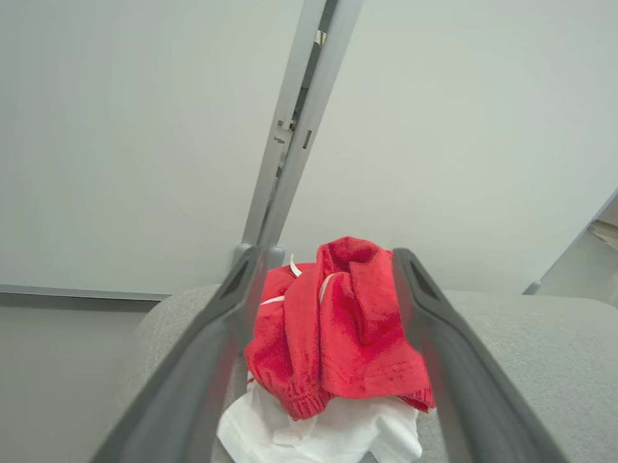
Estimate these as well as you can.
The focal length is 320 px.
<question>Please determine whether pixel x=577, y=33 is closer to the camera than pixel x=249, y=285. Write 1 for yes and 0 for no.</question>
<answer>0</answer>
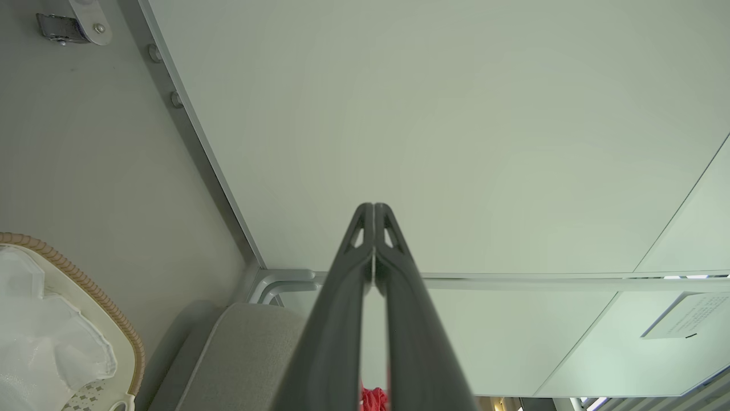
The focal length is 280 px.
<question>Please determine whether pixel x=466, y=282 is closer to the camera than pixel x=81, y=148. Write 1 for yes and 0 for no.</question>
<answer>0</answer>
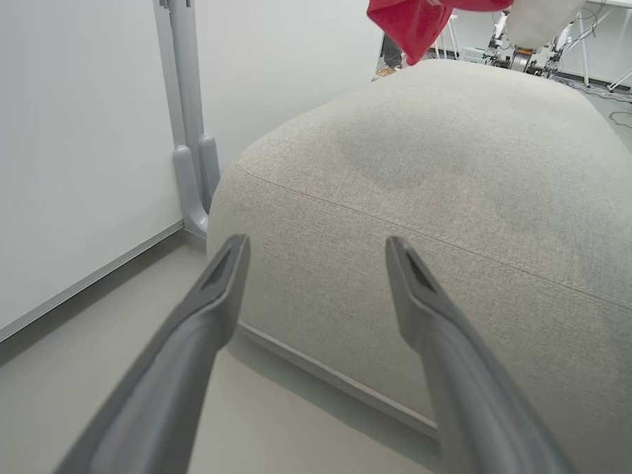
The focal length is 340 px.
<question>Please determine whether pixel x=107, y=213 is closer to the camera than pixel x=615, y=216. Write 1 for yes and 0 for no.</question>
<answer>0</answer>
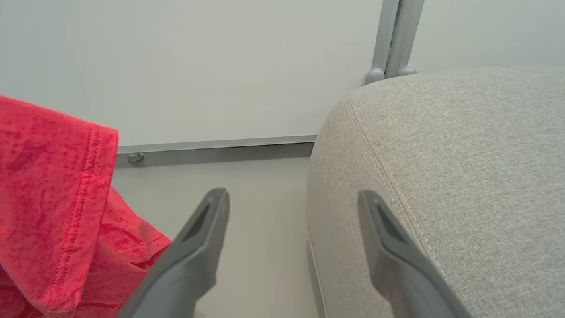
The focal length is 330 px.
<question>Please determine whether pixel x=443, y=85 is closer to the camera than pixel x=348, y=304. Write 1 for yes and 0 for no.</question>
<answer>0</answer>
